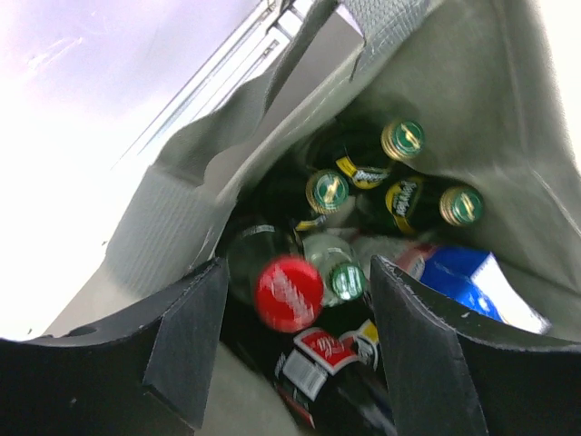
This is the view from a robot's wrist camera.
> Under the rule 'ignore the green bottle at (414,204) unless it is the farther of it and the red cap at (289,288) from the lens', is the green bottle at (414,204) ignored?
no
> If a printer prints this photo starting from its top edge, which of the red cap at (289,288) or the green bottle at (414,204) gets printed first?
the green bottle
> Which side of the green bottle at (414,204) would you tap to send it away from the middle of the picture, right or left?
left
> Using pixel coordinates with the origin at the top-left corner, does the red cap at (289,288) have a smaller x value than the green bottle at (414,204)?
yes
